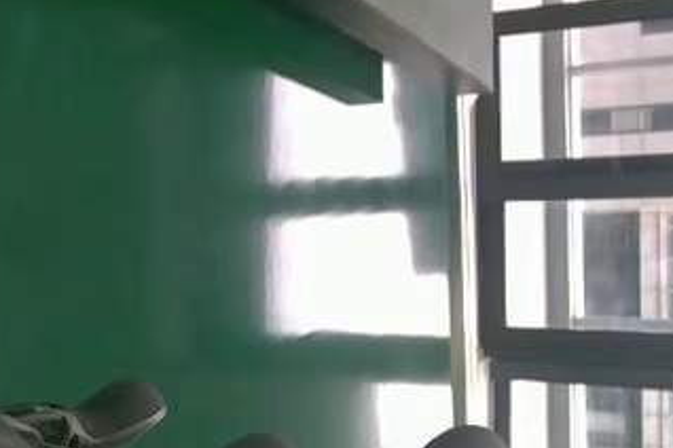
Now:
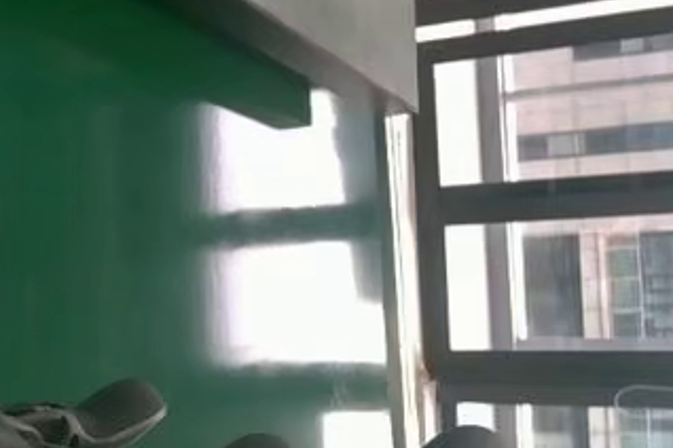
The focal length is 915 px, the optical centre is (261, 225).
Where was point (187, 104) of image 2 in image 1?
[253, 75]
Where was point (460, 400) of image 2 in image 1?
[514, 378]
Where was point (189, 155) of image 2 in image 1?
[251, 125]
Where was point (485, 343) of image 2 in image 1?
[541, 321]
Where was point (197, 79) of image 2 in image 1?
[267, 52]
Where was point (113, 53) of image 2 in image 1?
[192, 28]
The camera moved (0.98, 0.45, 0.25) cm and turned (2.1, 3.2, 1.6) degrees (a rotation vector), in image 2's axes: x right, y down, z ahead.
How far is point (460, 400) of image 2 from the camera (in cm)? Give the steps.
Same point in image 1: (514, 378)
Lens distortion: small
Corrected for the turn = (514, 378) rotated by (-2.1, -3.2, -1.6) degrees = (466, 404)
Parallax in x = 466 - 460 = 6 px, too small to triangulate
Estimated depth ~ 255.3 cm
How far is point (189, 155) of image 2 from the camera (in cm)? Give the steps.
Same point in image 1: (251, 125)
Lens distortion: small
Corrected for the turn = (251, 125) rotated by (-2.1, -3.2, -1.6) degrees = (198, 160)
Parallax in x = 198 - 189 = 9 px, too small to triangulate
Estimated depth ~ 47.2 cm
